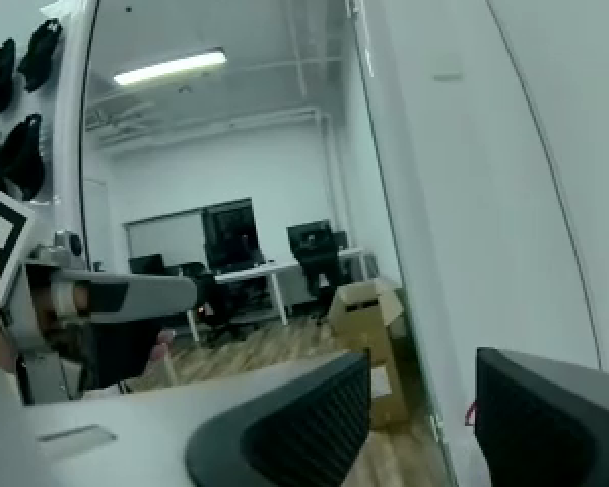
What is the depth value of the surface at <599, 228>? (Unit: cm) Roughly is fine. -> Around 36 cm.
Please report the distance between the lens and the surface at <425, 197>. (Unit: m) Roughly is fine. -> It's 0.73 m away.
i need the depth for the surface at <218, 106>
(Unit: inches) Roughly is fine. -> The depth is 166 in.
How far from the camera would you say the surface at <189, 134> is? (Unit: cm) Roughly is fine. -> It's about 441 cm away.
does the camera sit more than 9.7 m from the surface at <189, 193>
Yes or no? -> No.
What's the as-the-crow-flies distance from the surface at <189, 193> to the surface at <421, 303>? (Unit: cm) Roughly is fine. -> Approximately 423 cm.
